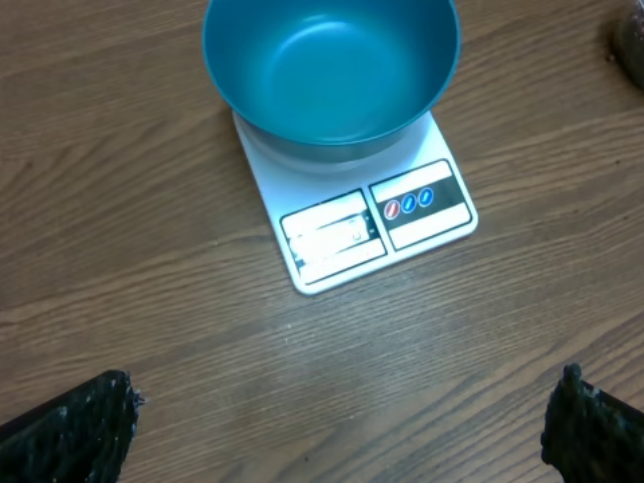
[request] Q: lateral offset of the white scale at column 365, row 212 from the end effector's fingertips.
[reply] Right: 1.4 centimeters
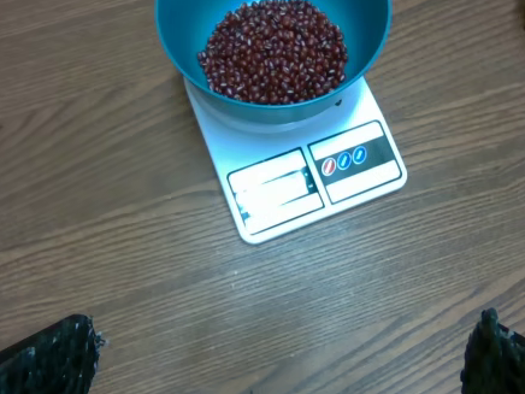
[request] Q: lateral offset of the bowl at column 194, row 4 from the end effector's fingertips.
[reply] Left: 7.5 centimeters
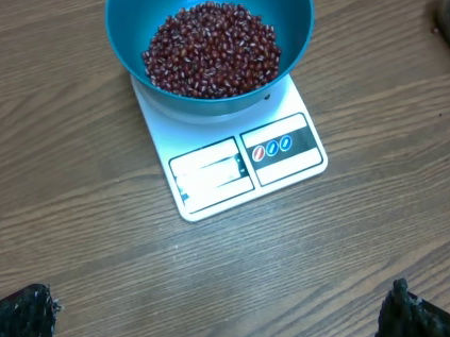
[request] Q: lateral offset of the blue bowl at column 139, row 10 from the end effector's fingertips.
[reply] Left: 7.5 centimeters
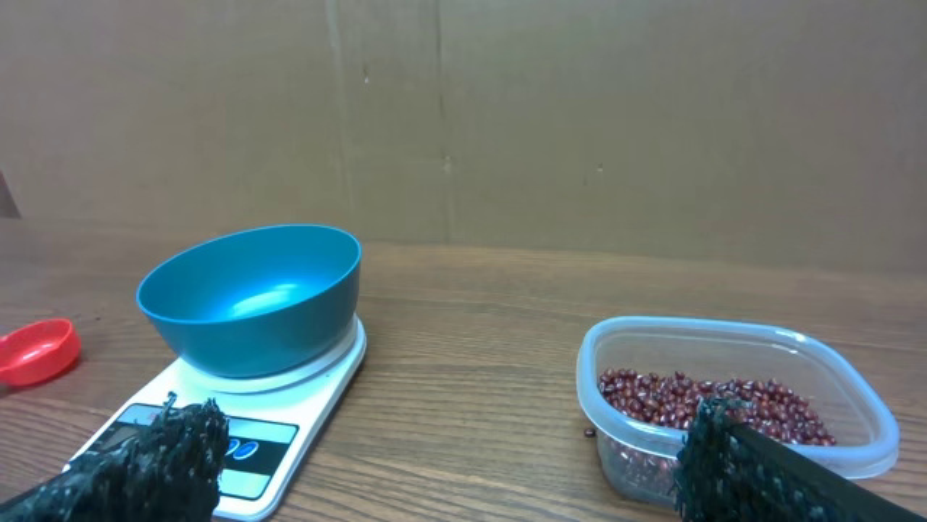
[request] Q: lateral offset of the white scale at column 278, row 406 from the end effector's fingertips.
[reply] Left: 13.3 centimeters
